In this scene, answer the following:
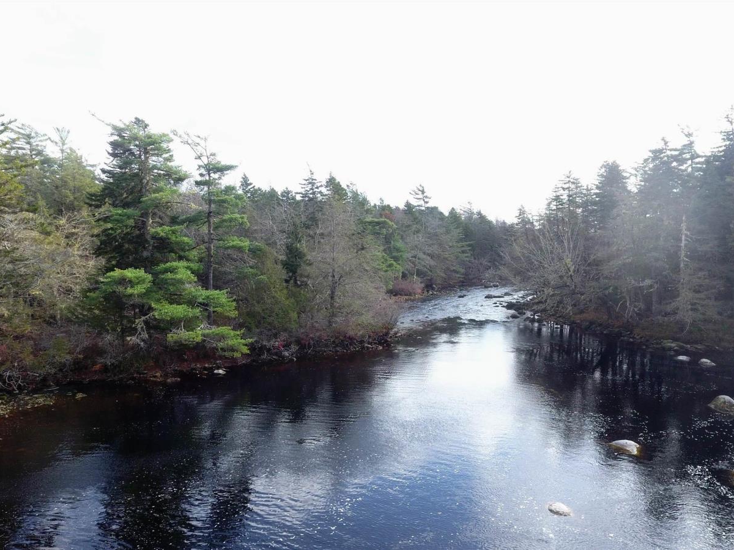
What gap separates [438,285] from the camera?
6946cm

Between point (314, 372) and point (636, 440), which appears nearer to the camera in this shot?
point (636, 440)

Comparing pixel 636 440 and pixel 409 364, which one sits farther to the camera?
pixel 409 364

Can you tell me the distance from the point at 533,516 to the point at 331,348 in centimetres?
2008

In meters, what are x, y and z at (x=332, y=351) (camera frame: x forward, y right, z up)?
(31.10, -2.38, -5.12)

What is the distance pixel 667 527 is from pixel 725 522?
1618mm

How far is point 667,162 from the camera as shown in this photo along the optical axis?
117 feet

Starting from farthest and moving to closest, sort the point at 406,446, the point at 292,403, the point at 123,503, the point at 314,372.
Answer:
1. the point at 314,372
2. the point at 292,403
3. the point at 406,446
4. the point at 123,503

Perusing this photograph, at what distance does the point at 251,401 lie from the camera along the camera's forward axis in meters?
21.1

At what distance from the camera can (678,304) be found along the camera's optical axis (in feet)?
106

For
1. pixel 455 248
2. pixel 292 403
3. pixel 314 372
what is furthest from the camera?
pixel 455 248

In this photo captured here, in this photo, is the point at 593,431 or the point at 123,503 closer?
the point at 123,503

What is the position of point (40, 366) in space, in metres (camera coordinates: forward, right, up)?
(21.00, -15.41, -4.32)

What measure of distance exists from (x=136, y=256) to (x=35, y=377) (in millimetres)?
7327

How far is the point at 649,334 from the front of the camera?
35556 mm

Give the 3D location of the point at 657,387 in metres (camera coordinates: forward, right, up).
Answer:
(24.46, 14.65, -5.69)

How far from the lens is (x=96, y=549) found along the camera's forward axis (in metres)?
10.3

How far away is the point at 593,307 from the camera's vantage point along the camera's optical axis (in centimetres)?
4336

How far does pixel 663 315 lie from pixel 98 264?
38896 mm

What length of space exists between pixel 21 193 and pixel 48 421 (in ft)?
45.3

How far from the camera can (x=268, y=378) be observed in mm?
24949

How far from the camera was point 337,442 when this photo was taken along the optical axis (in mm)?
16900

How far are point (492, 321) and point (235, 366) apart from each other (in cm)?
2575
